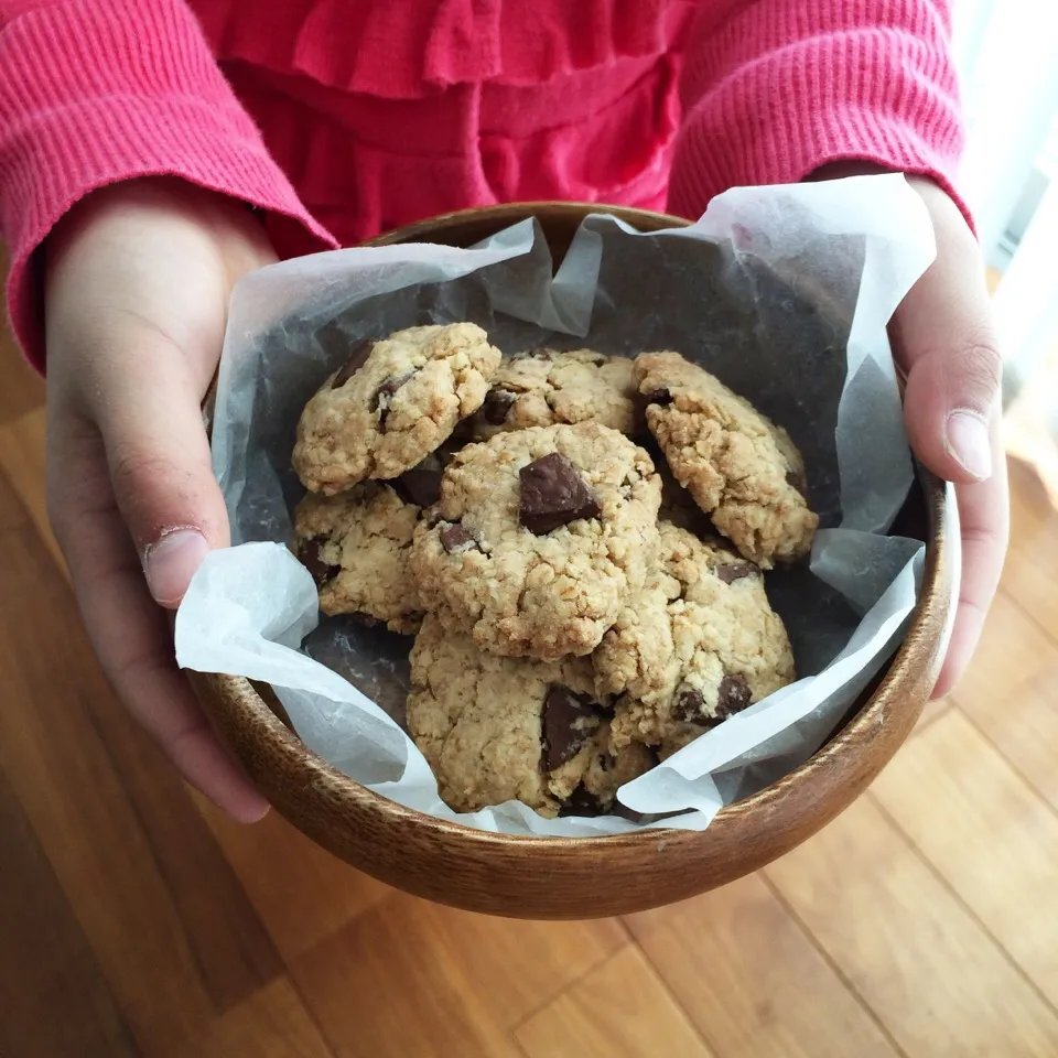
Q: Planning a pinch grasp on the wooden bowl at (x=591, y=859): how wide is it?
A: Approx. 15.7 cm.
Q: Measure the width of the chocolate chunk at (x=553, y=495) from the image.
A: Approx. 1.9 cm.
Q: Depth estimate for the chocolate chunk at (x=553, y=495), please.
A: Approx. 36.8 cm.
